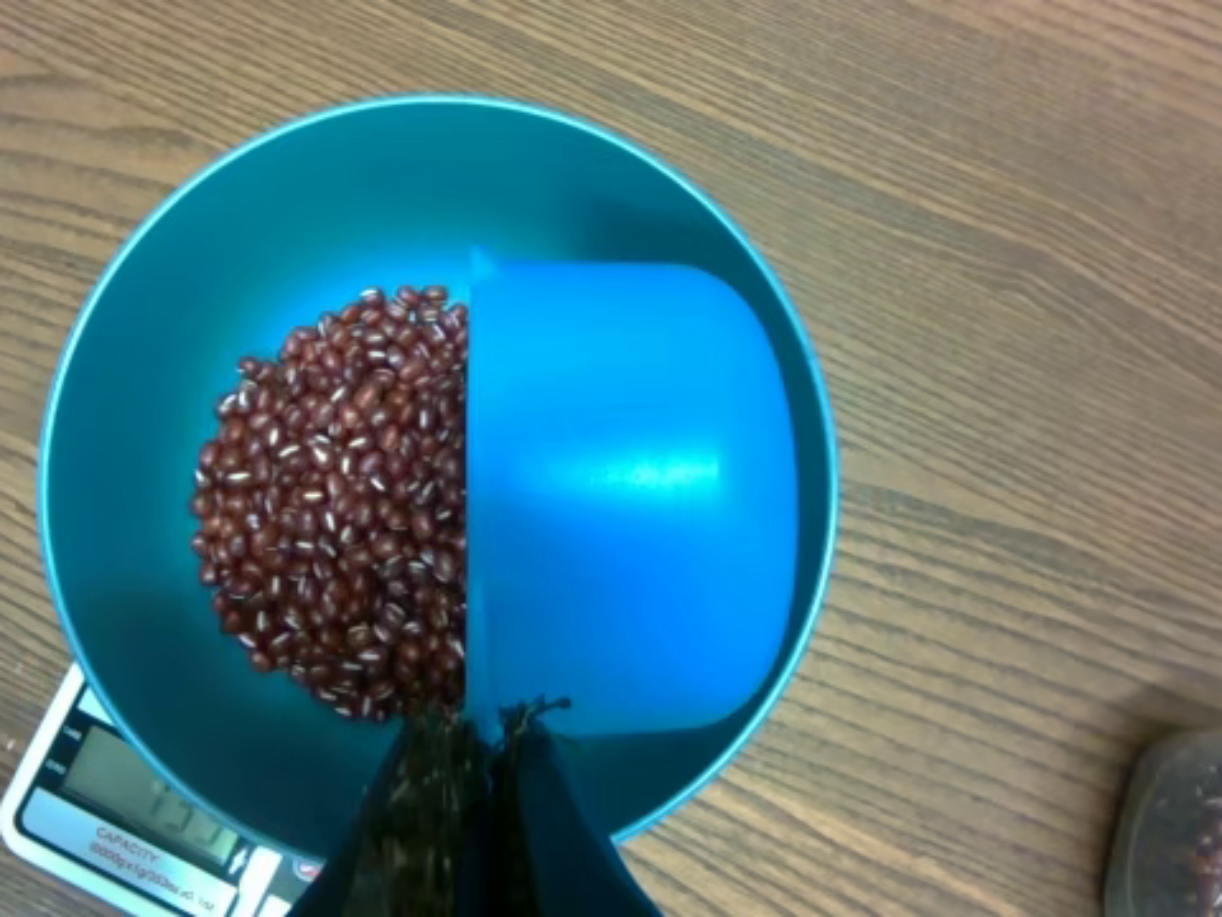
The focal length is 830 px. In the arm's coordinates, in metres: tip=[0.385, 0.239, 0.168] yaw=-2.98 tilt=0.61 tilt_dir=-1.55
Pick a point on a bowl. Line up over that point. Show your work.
Bowl: at (355, 202)
Going straight down, the gripper lands at: (453, 672)
Error right in the picture ≈ -0.028 m
Error up in the picture ≈ 0.118 m
Picture right, in the arm's axes = (cos(yaw), sin(yaw)) = (cos(-2.98), sin(-2.98)) = (-0.987, -0.161)
Picture up, in the arm's axes = (-sin(yaw), cos(yaw)) = (0.161, -0.987)
Move = error right · picture right + error up · picture up = -0.028 · (-0.987, -0.161) + 0.118 · (0.161, -0.987) = (0.047, -0.112) m
New position = tip + move = (0.385, 0.239) + (0.047, -0.112) = (0.432, 0.127) m
Length of the move = √(0.047² + (-0.112)²) = 0.121 m
Lined up before the move (within 0.02 m)? 0.121 ≥ 0.02, so no
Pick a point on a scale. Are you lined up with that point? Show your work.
Scale: at (100, 824)
Going straight down, the gripper lands at: (453, 672)
Error right in the picture ≈ -0.099 m
Error up in the picture ≈ -0.046 m
Picture right, in the arm's axes = (cos(yaw), sin(yaw)) = (cos(-2.98), sin(-2.98)) = (-0.987, -0.161)
Picture up, in the arm's axes = (-sin(yaw), cos(yaw)) = (0.161, -0.987)
Move = error right · picture right + error up · picture up = -0.099 · (-0.987, -0.161) + (-0.046) · (0.161, -0.987) = (0.090, 0.061) m
New position = tip + move = (0.385, 0.239) + (0.090, 0.061) = (0.475, 0.300) m
Length of the move = √(0.090² + 0.061²) = 0.109 m
Lined up (within 0.02 m)? 0.109 ≥ 0.02, so no
